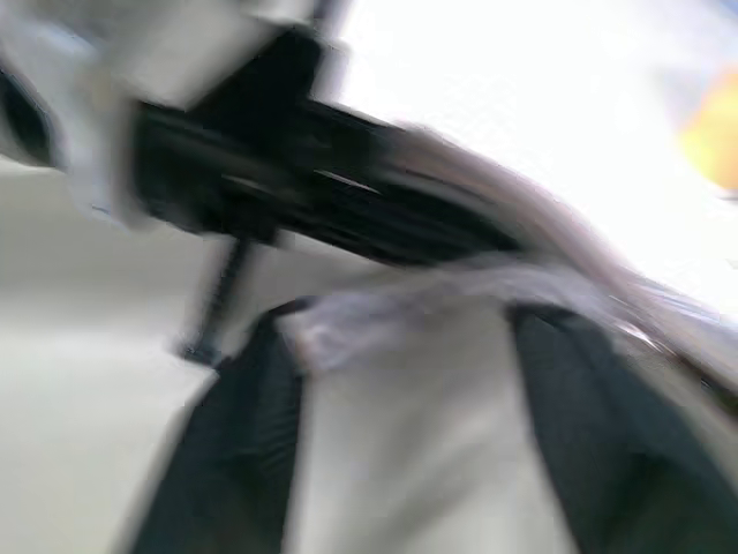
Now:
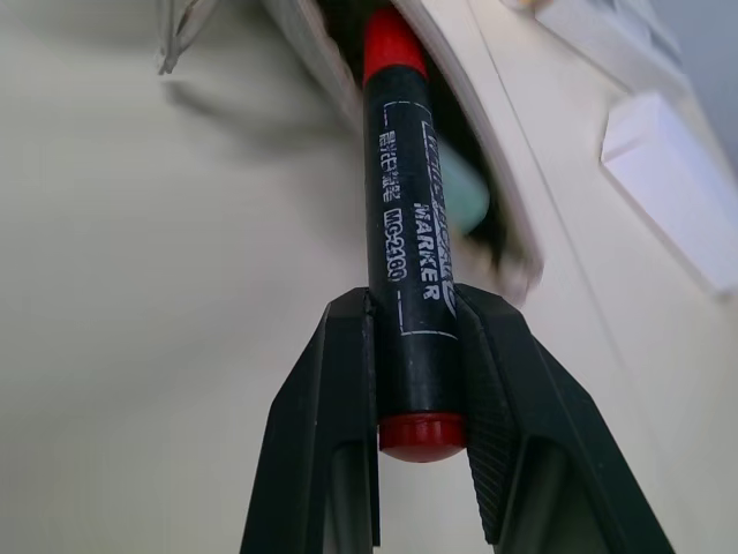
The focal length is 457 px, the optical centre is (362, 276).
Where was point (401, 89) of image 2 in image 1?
moved
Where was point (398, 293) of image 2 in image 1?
moved
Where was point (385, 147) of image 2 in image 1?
moved
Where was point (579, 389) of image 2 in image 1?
on the gripper
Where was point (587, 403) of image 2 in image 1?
on the gripper
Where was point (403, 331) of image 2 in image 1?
moved
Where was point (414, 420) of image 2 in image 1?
moved
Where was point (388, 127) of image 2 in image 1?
moved
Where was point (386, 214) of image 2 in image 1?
moved
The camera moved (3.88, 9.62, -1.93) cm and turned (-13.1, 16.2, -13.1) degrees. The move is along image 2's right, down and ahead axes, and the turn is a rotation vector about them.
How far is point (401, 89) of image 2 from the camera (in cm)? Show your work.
Match in image 1: it moved, so can't triangulate
Estimated depth ≈ 11.4 cm
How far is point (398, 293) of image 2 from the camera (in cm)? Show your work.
Match in image 1: it moved, so can't triangulate
Estimated depth ≈ 8.8 cm
